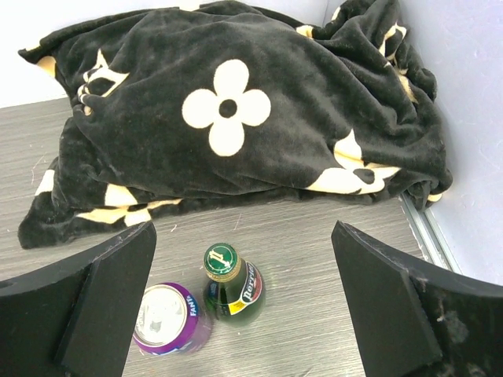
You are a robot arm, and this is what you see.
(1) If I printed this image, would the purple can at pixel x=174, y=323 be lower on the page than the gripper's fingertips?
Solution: Yes
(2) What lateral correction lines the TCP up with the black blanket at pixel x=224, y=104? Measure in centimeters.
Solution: 2.5 centimeters to the left
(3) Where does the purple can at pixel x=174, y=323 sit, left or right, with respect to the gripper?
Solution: Left
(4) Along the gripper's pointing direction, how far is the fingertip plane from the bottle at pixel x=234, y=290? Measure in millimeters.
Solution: Approx. 21 millimeters
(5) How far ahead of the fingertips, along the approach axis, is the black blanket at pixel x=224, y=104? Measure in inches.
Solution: Approx. 9.3 inches
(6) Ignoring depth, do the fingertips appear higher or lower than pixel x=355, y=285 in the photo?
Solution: Higher
